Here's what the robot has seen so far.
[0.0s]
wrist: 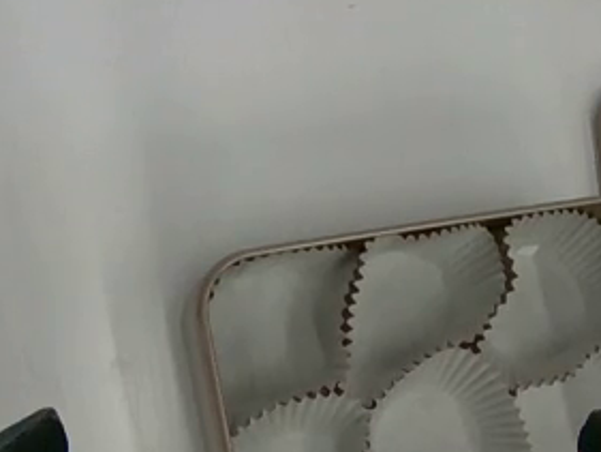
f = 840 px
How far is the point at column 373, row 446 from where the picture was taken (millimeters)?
332 mm
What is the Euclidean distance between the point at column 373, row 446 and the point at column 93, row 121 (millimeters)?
169 mm
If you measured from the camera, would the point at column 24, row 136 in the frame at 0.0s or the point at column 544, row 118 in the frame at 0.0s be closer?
the point at column 24, row 136 in the frame at 0.0s
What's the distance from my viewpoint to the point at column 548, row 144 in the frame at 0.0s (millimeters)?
384 mm
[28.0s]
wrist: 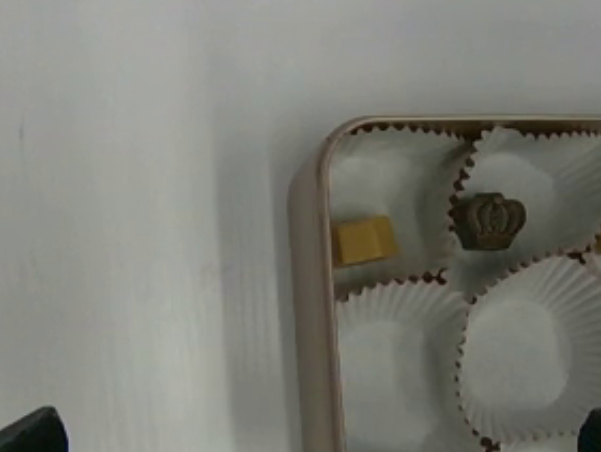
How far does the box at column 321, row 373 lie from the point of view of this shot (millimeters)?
291 mm
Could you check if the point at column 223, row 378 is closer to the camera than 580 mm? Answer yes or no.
yes
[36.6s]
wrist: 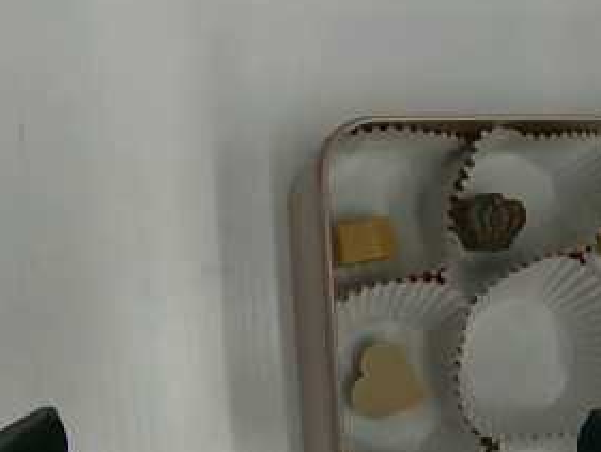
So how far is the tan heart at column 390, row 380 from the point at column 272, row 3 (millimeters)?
153 mm
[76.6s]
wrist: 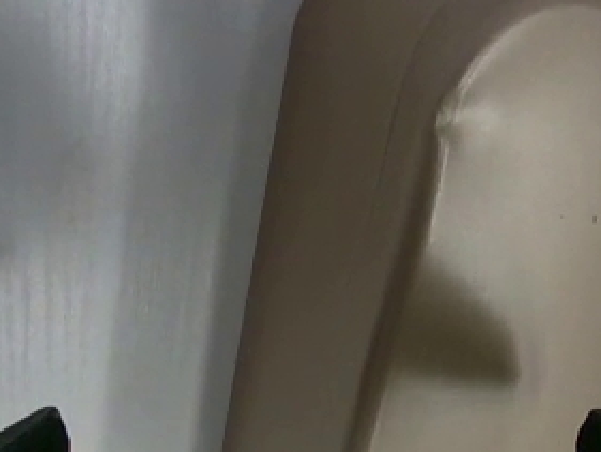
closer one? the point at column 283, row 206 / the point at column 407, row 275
the point at column 407, row 275
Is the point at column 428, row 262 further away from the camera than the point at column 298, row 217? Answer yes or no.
no
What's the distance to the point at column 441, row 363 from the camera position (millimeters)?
146 mm
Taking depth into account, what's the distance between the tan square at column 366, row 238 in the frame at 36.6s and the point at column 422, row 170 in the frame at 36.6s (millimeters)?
41 mm
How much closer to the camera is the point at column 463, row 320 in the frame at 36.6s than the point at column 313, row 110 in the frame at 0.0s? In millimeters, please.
57 mm
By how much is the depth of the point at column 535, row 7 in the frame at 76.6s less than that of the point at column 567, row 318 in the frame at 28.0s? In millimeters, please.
200 mm
